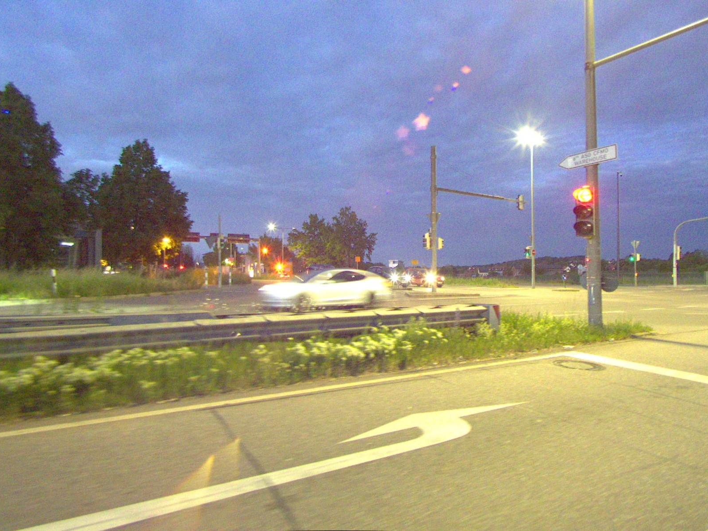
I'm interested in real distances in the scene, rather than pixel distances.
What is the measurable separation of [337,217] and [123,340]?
6579 cm

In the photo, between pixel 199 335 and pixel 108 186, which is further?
pixel 108 186

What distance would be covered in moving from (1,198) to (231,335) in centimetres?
2583

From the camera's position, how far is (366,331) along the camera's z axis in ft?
23.9

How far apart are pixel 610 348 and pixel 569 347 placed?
2.40 feet

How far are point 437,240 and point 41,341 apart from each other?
22085 mm

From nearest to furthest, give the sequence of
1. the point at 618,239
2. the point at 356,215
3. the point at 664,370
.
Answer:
the point at 664,370 < the point at 618,239 < the point at 356,215

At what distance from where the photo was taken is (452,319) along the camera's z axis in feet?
27.7

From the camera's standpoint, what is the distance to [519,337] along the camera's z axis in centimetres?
839

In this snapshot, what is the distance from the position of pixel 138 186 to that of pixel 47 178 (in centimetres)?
1429

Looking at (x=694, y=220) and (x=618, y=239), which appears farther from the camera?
(x=618, y=239)

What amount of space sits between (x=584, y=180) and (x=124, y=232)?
39.1 m

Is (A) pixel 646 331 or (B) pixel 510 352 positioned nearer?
(B) pixel 510 352

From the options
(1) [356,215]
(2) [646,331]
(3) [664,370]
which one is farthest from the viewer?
(1) [356,215]

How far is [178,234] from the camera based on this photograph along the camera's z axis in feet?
139

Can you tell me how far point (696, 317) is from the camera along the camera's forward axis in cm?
1477

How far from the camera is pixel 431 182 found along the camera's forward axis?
24.6 m

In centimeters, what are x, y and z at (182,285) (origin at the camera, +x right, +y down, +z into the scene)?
(-829, 93, 2081)

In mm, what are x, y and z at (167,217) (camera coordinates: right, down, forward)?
(-18307, -4491, 42031)

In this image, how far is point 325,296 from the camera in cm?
1506

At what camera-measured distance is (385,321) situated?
7608 mm

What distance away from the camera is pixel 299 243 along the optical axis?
79127 millimetres

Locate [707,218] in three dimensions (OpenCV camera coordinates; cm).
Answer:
(2912, -372, 3698)
